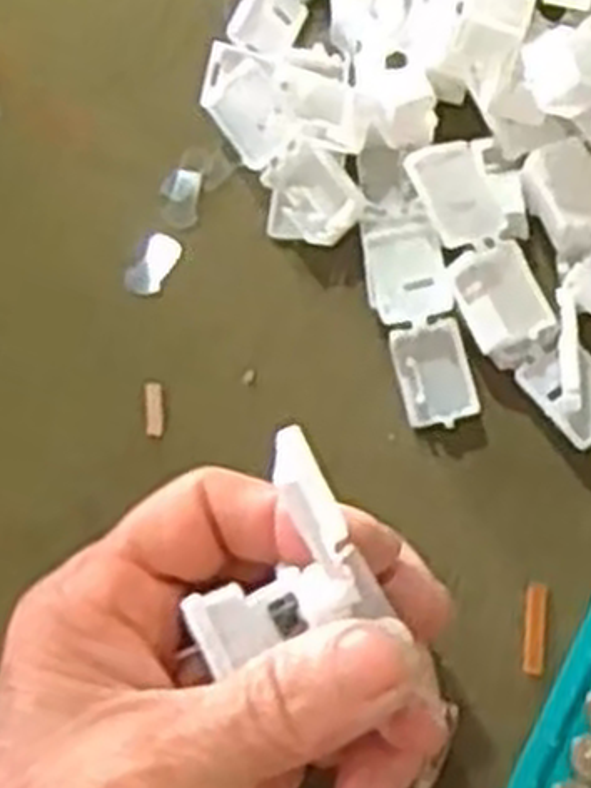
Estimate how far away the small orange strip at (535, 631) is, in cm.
32.3
